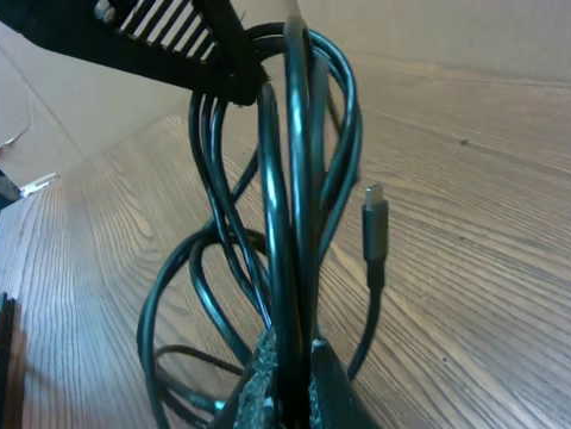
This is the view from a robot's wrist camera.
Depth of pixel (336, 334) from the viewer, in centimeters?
32.7 centimeters

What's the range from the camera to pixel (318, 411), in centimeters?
6.1 centimeters

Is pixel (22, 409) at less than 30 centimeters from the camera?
nope

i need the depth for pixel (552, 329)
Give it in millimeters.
264 millimeters

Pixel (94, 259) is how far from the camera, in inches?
22.2 inches

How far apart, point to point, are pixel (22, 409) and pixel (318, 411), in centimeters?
46.0 centimeters

